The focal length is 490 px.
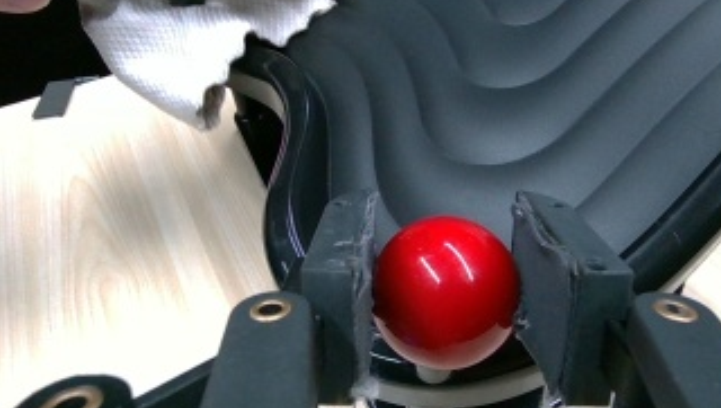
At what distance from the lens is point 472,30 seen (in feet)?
0.559

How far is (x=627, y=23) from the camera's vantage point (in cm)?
14.1

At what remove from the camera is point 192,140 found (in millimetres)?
350

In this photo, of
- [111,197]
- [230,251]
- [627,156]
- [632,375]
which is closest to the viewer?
[632,375]

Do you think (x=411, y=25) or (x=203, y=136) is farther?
(x=203, y=136)

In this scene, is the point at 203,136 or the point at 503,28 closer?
the point at 503,28

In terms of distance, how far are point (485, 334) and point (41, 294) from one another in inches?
10.75

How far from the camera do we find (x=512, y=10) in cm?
16.5

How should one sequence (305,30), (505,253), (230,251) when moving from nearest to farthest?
(505,253), (305,30), (230,251)

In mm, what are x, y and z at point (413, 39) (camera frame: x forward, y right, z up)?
(183, 20, 62)

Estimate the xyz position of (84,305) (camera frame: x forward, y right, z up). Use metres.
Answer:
(0.269, -0.144, -0.053)

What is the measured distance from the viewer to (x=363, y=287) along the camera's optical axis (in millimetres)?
79

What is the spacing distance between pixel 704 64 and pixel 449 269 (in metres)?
0.103

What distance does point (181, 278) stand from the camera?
276 millimetres

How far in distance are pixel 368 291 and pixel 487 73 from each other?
0.346ft

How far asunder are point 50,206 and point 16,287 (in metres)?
0.058

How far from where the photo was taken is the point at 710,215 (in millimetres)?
90

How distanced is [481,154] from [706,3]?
0.257 ft

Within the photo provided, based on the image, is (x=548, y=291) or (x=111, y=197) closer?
(x=548, y=291)

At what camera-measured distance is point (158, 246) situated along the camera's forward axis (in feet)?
0.955

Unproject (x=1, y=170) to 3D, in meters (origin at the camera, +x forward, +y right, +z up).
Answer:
(0.342, -0.235, 0.022)

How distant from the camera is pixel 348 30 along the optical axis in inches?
8.04

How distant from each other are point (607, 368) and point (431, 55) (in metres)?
0.133
